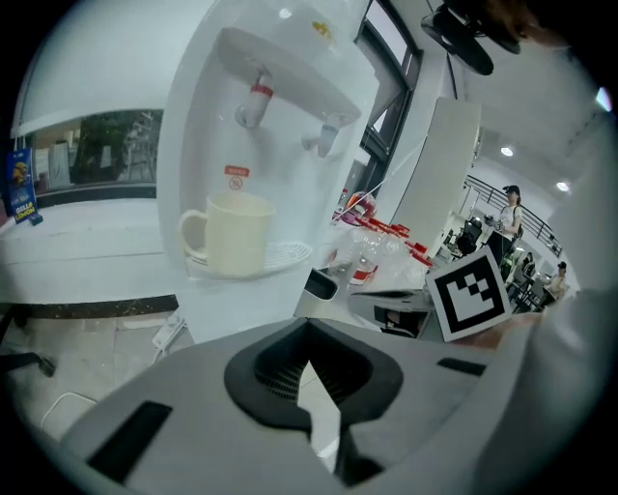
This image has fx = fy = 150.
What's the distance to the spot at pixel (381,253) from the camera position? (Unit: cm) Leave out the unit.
78.2
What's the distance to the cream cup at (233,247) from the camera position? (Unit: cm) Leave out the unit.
15.0
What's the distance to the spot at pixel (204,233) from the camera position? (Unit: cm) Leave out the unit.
15.3
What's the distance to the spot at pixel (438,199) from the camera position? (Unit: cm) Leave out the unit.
87.4
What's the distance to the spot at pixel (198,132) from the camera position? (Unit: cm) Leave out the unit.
11.7
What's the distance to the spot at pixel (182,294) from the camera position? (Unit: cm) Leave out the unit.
19.0
